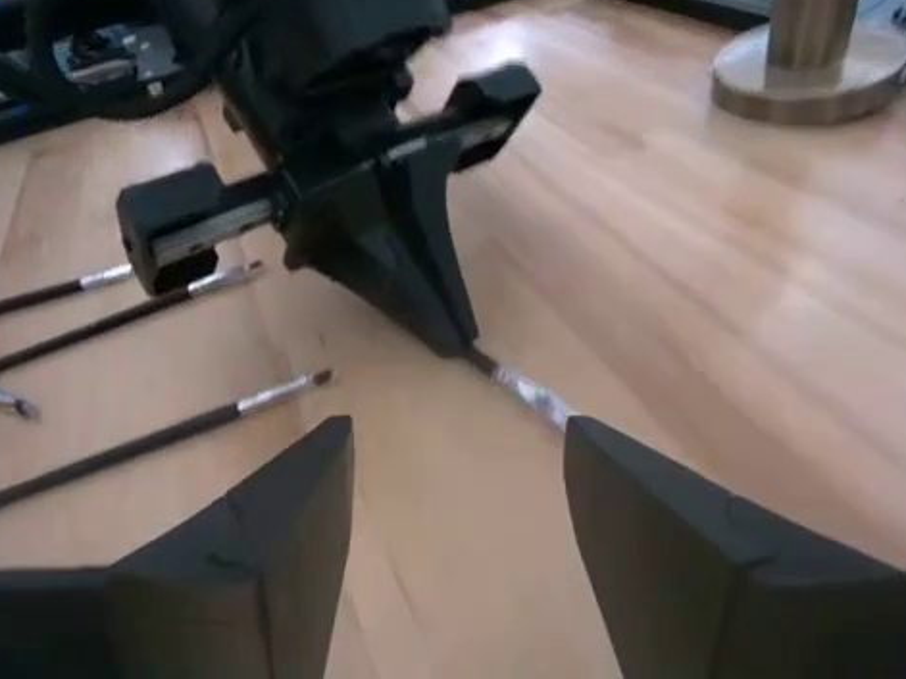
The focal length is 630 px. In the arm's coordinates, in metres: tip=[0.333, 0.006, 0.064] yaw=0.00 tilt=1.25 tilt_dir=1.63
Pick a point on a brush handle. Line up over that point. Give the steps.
Brush handle: pixel (222, 416)
Where the gripper would land: (500, 650)
Gap right in the image ≈ -0.095 m
Gap up in the image ≈ 0.090 m
Image right, in the arm's axes = (cos(yaw), sin(yaw)) = (cos(0.00), sin(0.00)) = (1.000, 0.000)
Image up, in the arm's axes = (-sin(yaw), cos(yaw)) = (0.000, 1.000)
Move = gap right × image right + gap up × image up = -0.095 × (1.000, 0.000) + 0.090 × (0.000, 1.000) = (-0.095, 0.090) m
New position = tip + move = (0.333, 0.006) + (-0.095, 0.090) = (0.238, 0.096) m
Distance to move = √((-0.095)² + 0.090²) = 0.131 m
Already lined up (within 0.02 m)? 0.131 ≥ 0.02, so no
